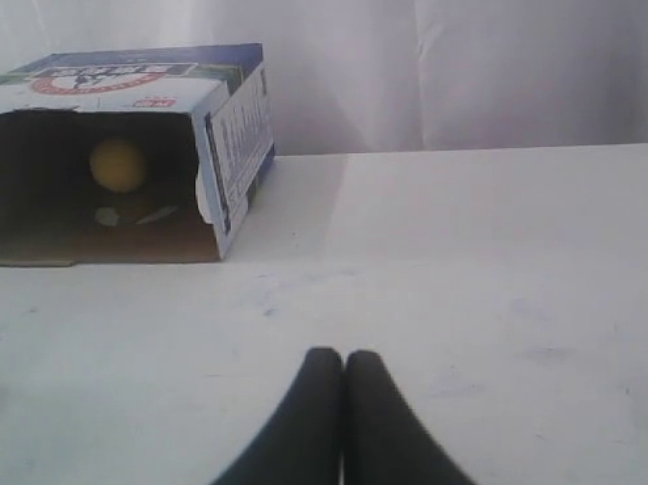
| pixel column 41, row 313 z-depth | 51 cm. |
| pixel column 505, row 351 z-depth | 42 cm. |
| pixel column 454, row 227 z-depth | 57 cm. |
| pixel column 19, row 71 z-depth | 64 cm. |
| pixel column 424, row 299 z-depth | 48 cm. |
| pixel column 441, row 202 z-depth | 61 cm. |
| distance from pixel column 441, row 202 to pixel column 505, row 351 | 22 cm. |
